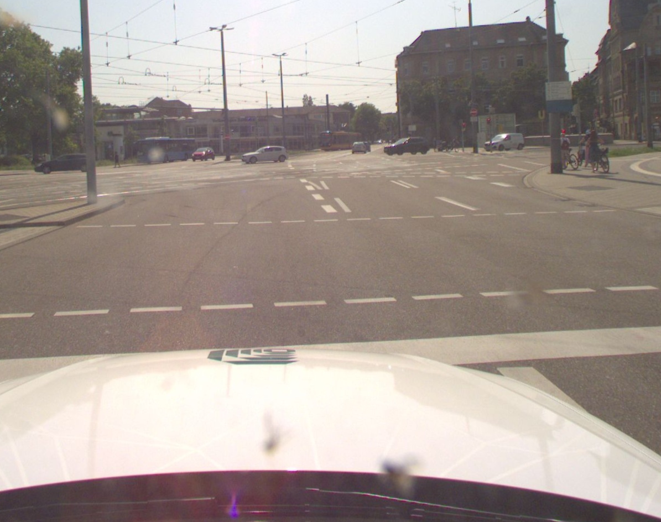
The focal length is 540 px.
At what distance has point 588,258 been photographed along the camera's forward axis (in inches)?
302

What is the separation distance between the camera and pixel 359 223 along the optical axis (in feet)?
35.9

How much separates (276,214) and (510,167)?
19.5 m

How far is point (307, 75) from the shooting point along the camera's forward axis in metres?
30.2

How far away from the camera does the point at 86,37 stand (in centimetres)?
1259

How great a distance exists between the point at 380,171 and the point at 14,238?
20.1 metres

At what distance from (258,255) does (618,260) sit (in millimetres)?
4611

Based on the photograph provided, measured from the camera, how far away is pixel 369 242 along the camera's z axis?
880 cm

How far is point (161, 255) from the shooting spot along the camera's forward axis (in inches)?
295

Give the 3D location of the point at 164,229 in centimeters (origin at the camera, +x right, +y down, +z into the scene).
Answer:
(-320, -54, 1002)

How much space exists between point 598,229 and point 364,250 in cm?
463

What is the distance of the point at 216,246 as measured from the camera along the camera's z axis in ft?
27.1

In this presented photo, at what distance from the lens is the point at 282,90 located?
73590mm

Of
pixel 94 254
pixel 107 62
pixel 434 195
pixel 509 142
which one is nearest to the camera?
pixel 94 254

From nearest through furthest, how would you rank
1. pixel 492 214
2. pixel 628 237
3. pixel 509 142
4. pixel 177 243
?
pixel 177 243
pixel 628 237
pixel 492 214
pixel 509 142

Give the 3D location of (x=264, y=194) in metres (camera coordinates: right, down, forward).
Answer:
(-2.18, -2.05, 17.08)

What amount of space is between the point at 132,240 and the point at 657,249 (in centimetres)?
784

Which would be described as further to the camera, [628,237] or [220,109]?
[220,109]

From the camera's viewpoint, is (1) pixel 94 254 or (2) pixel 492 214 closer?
(1) pixel 94 254

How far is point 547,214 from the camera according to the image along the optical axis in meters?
12.2

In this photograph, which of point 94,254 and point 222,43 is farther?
point 222,43

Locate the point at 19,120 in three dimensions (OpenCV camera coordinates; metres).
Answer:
(-37.19, -15.81, 57.49)

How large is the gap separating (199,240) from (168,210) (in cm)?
465
